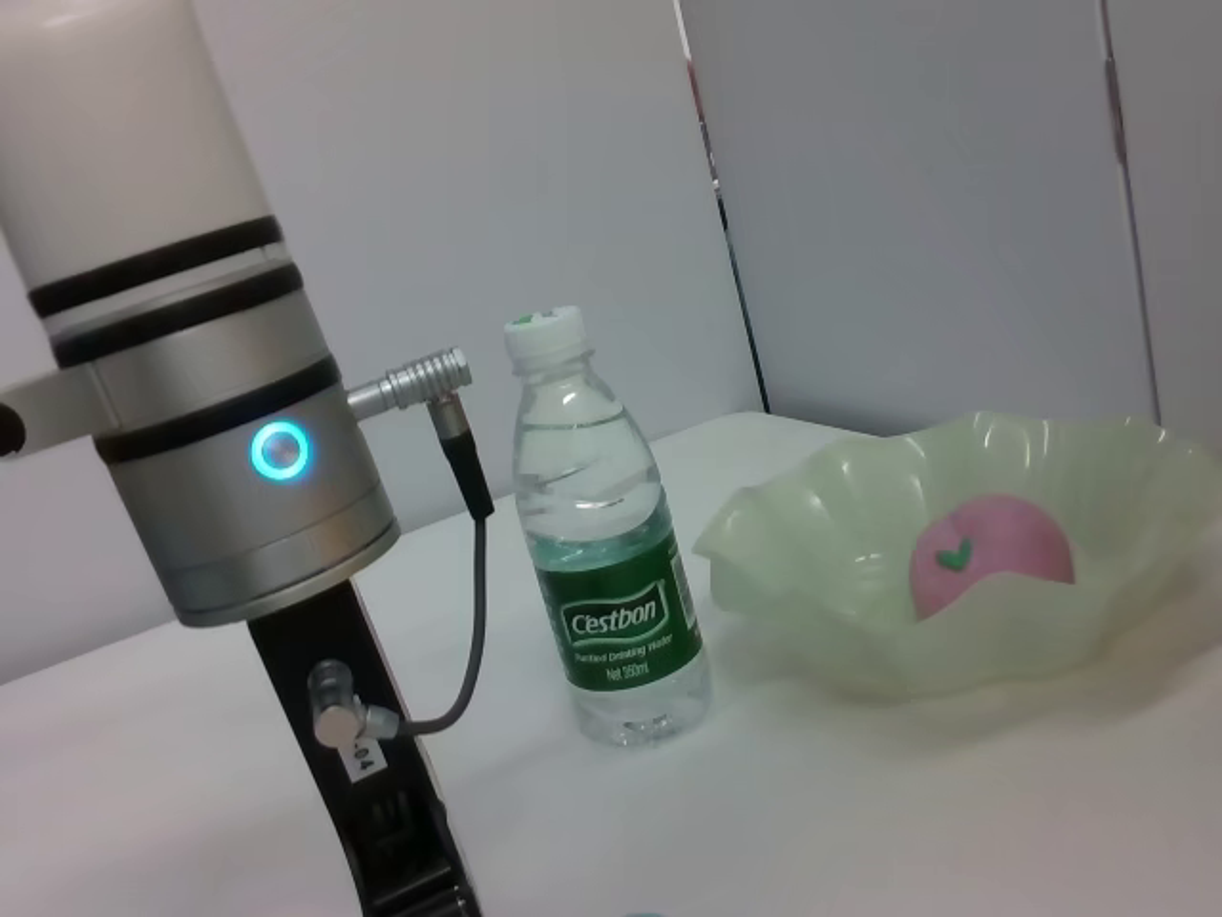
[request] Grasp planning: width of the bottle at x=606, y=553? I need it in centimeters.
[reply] 5.8 cm
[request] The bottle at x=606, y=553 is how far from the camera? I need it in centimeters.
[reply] 44.7 cm
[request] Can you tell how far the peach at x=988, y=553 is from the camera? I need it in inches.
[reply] 18.4 in
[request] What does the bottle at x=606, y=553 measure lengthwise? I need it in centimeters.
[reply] 17.8 cm
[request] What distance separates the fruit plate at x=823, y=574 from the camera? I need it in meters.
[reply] 0.554 m
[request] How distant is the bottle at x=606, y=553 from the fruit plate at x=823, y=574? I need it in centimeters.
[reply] 14.9 cm
